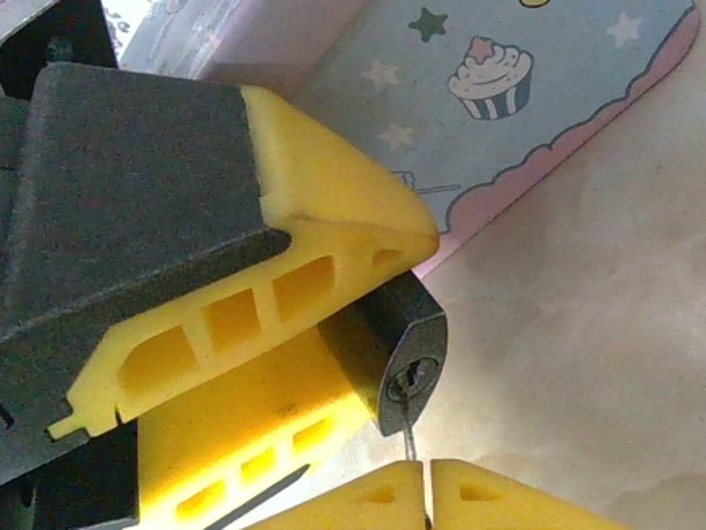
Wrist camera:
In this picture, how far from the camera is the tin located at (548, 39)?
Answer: 0.119 m
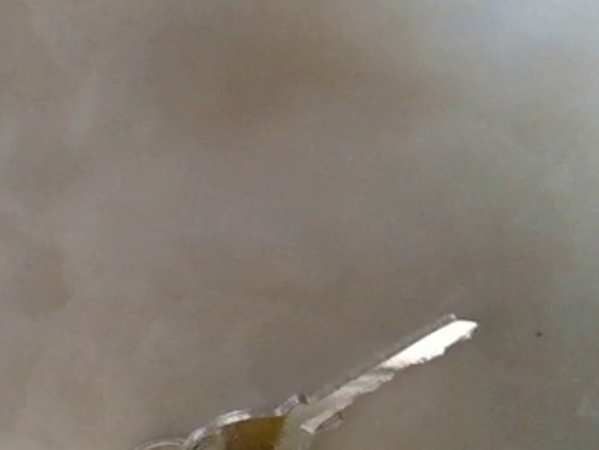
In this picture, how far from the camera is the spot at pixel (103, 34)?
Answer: 0.084 m
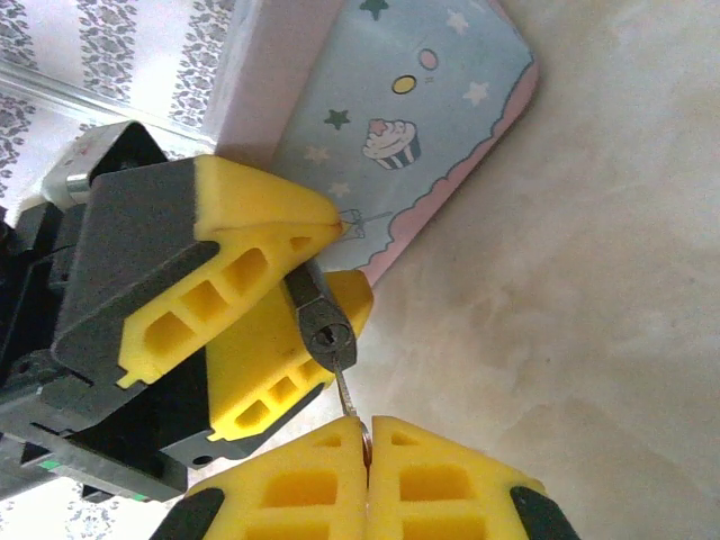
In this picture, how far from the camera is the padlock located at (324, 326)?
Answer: 0.113 m
